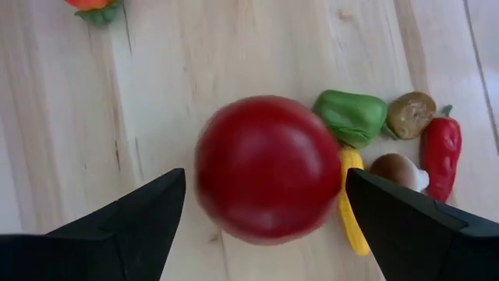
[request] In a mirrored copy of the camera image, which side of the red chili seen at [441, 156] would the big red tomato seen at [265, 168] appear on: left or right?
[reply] Right
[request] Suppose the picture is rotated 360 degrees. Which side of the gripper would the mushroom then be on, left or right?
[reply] Right
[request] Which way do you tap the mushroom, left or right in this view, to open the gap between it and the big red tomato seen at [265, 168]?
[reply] Right
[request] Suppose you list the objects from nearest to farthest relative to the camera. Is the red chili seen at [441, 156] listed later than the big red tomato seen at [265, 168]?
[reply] Yes
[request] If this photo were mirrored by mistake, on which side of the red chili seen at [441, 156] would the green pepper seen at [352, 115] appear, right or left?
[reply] Right
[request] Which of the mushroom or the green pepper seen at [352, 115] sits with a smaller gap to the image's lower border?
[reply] The mushroom
